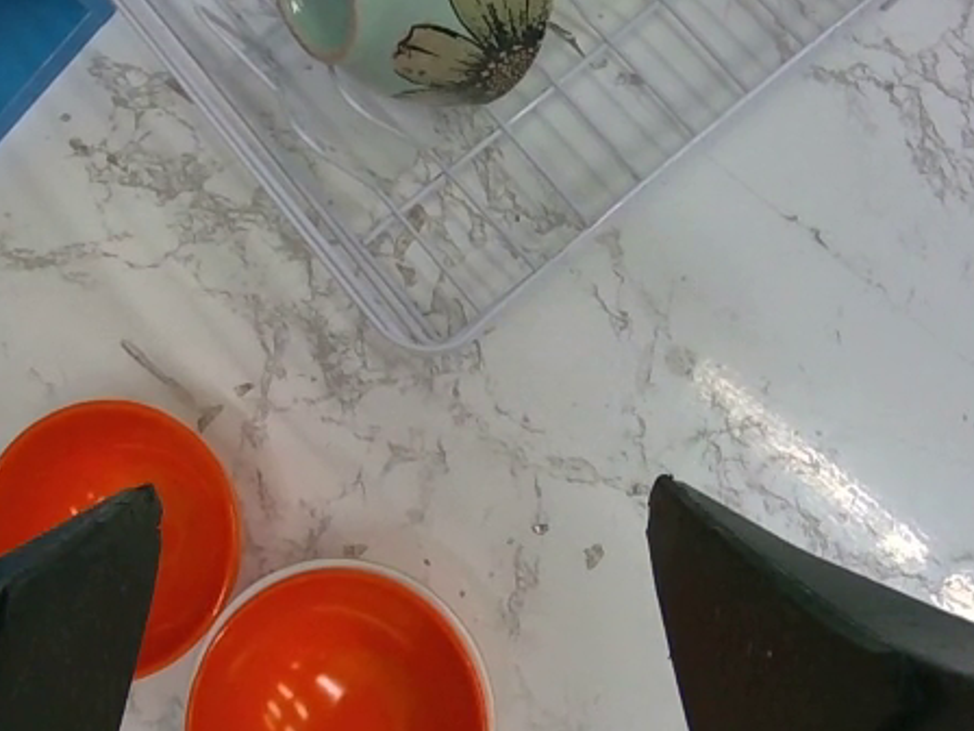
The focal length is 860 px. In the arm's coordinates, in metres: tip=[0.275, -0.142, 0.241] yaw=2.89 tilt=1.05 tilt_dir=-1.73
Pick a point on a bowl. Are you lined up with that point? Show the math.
Bowl: at (338, 712)
Spot straight below the gripper: (487, 522)
Error right in the image ~ -0.057 m
Error up in the image ~ -0.073 m
Image right, in the arm's axes = (cos(yaw), sin(yaw)) = (cos(2.89), sin(2.89)) = (-0.969, 0.249)
Image up, in the arm's axes = (-sin(yaw), cos(yaw)) = (-0.249, -0.969)
Move = error right * image right + error up * image up = -0.057 * (-0.969, 0.249) + (-0.073) * (-0.249, -0.969) = (0.073, 0.057) m
Target = tip + move = (0.275, -0.142) + (0.073, 0.057) = (0.348, -0.085) m
Distance to move = sqrt(0.073**2 + 0.057**2) = 0.093 m
Lined up (within 0.02 m)? 0.093 >= 0.02, so no
